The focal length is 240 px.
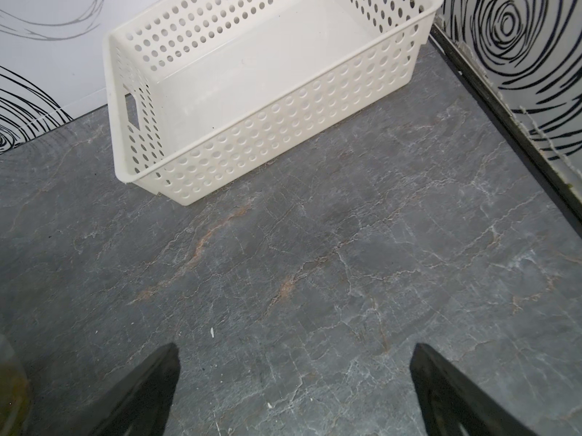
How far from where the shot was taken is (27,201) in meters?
0.385

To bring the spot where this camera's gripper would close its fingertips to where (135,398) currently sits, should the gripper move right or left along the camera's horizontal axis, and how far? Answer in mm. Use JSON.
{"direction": "left", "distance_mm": 47}

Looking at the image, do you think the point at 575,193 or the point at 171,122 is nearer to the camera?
the point at 575,193

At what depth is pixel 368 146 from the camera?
0.276 meters

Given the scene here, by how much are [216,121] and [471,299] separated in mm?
346

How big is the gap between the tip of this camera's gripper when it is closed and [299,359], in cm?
14.4

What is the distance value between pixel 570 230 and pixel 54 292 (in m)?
0.553

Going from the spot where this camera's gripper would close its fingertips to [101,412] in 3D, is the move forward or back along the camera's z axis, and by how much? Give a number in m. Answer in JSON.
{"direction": "back", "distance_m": 0.033}

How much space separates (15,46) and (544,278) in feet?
2.267

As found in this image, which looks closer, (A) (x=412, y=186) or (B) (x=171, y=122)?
(A) (x=412, y=186)

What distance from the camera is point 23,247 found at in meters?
0.352

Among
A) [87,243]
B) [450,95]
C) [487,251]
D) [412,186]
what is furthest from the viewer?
[87,243]

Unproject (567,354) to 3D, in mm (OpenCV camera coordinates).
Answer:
(207, 95, 178)

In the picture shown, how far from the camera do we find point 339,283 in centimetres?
23.5

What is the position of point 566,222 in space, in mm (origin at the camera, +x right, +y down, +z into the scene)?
(238, 4, 205)

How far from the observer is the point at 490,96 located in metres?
0.311

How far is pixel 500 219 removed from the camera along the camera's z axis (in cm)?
21.9

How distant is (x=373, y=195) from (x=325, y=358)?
155mm

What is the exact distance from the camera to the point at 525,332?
18.8 cm

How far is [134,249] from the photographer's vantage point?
1.003ft

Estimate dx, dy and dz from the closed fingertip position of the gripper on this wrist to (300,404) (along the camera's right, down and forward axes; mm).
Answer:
(6, 99, 114)

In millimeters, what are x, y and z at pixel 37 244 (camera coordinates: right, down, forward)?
(-355, 35, 348)

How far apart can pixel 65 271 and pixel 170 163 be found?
225 mm

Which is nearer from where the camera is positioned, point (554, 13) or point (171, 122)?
point (554, 13)

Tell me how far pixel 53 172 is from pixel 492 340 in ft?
1.964

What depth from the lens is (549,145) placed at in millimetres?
264

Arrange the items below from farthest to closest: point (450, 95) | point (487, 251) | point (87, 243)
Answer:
point (87, 243) > point (450, 95) > point (487, 251)
